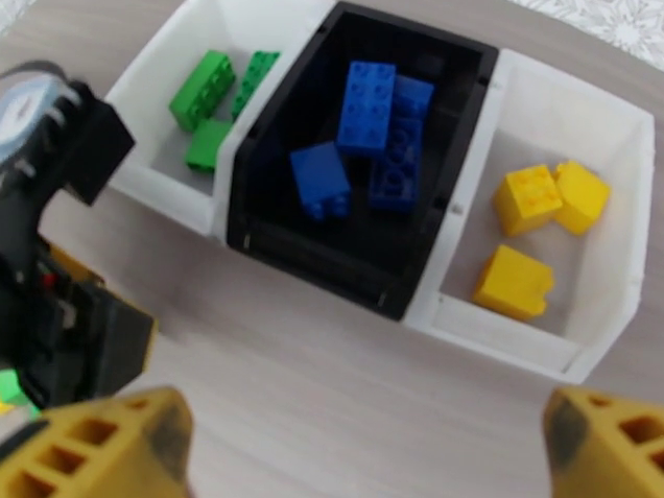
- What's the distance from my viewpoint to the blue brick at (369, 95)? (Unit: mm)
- approx. 288 mm
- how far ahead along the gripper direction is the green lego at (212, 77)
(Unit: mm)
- approx. 273 mm
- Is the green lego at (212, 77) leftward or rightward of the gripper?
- left
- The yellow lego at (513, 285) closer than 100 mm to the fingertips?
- no
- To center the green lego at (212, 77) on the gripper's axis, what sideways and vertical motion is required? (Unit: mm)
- left: 130 mm / up: 24 mm
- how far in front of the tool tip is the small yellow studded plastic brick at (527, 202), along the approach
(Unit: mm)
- approx. 177 mm
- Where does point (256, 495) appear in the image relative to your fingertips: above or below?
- below
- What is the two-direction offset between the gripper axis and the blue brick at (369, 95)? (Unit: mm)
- left: 5 mm / up: 15 mm
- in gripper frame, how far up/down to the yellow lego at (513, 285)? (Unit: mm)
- down: 76 mm
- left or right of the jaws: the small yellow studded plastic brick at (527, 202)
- right
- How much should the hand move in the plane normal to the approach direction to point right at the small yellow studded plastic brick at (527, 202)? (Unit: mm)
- right: 95 mm / down: 37 mm
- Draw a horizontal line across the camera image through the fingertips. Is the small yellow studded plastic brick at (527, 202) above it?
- yes
